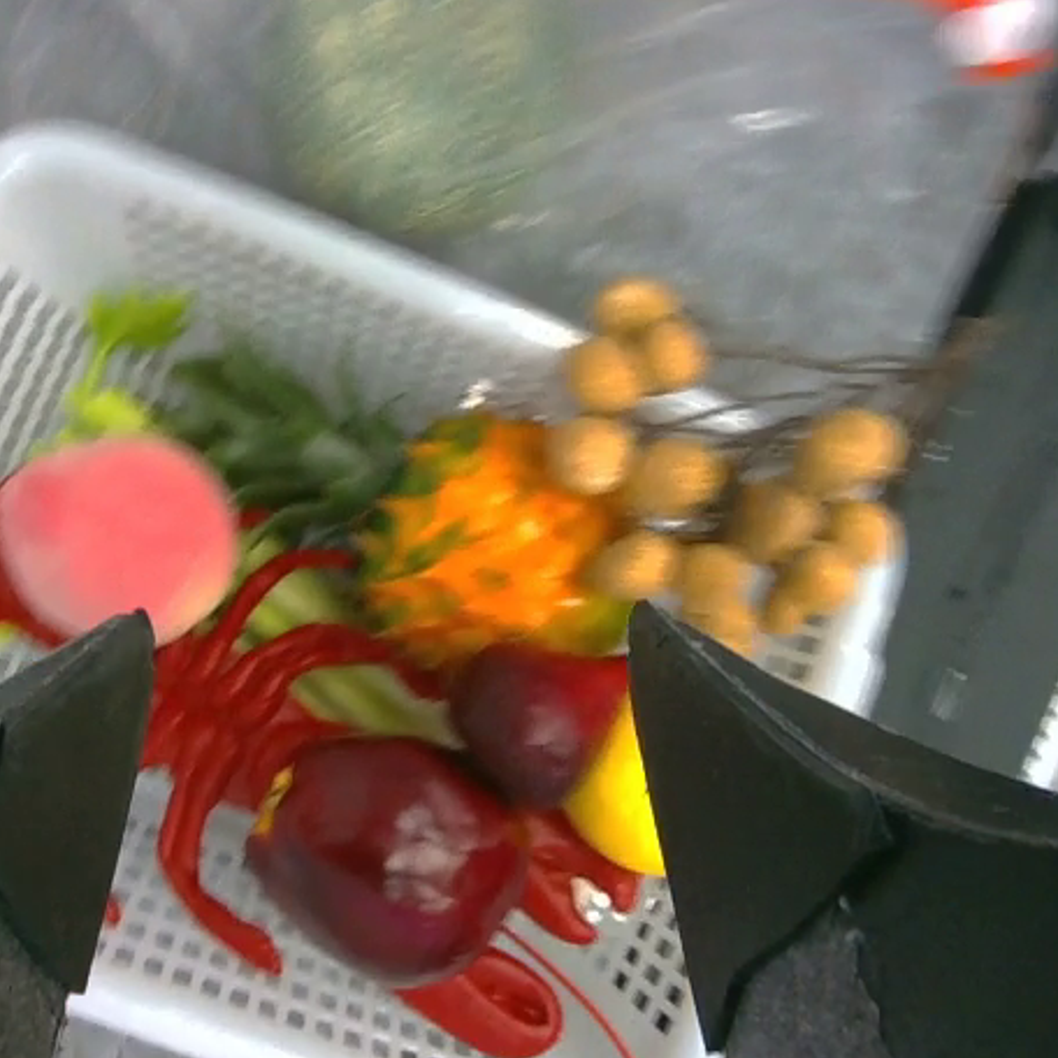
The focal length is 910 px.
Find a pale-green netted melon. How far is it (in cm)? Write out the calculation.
Position in the image: (414, 82)
Edges: (270, 96), (562, 96)
Apparent size = 562 - 270 = 292 px
Actual size: about 10.2 cm
Depth = focal length * actual size / apparent size = 910 * 10.2 / 292 = 31.8 cm
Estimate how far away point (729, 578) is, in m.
0.277
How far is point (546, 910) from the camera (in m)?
0.323
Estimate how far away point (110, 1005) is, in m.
0.288
